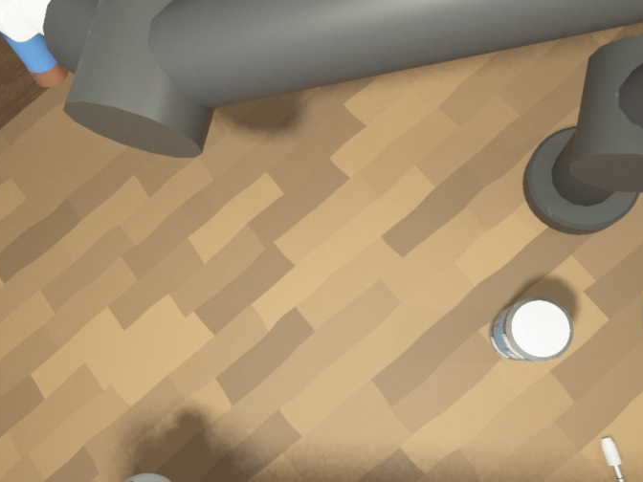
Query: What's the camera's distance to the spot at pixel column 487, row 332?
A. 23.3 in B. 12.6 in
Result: A. 23.3 in
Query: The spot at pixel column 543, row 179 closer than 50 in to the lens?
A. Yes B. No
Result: A. Yes
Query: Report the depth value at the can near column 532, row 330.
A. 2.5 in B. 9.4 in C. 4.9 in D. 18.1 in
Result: D. 18.1 in
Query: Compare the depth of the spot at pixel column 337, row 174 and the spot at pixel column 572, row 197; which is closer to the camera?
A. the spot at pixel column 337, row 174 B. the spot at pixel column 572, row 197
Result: B. the spot at pixel column 572, row 197
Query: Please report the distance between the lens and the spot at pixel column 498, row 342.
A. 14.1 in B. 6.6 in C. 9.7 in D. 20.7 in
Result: D. 20.7 in
